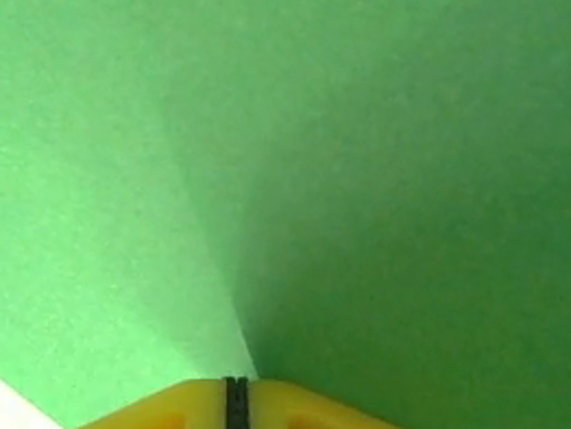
Where along the depth axis is the paper located at (478, 79), counting from the camera in millimetres? Reply in plain English.
Answer: That's 68mm.
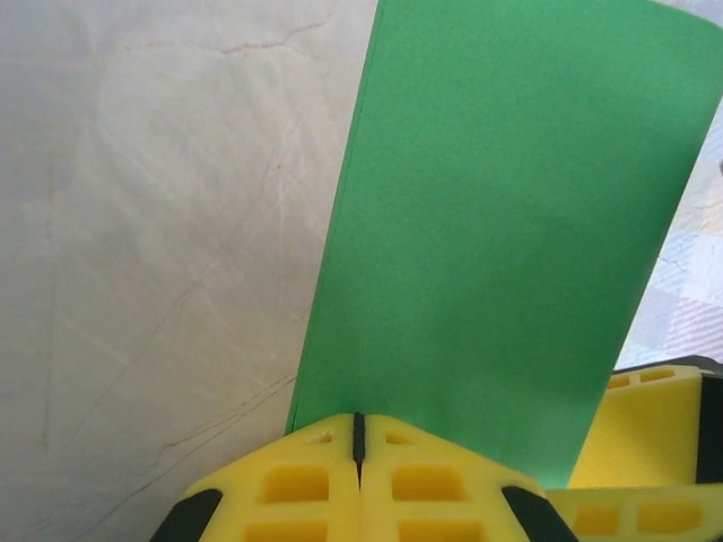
Where along the depth axis is the paper located at (508, 226), counting from the camera in millimetres? Reply in plain English.
Answer: That's 90mm.
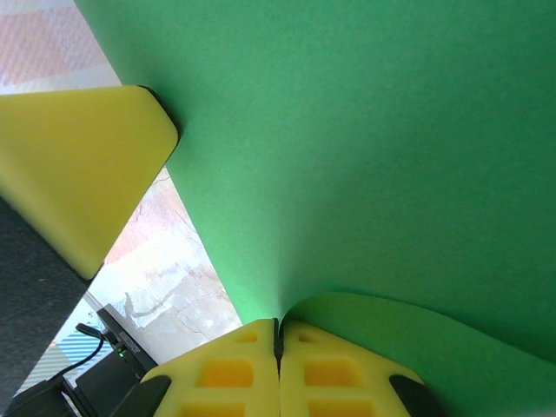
Where along the depth axis is the green paper sheet located at (366, 129), counting from the camera in millimetres? Reply in plain English.
Answer: That's 48mm.
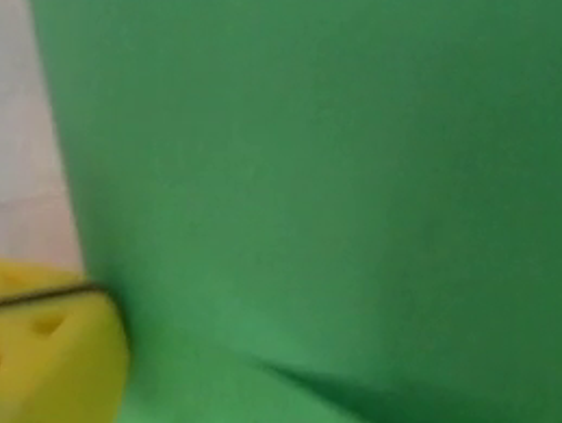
Where along the depth axis is the point at (196, 293), counting from the camera in millimetres? Reply in plain English.
Answer: That's 124mm.
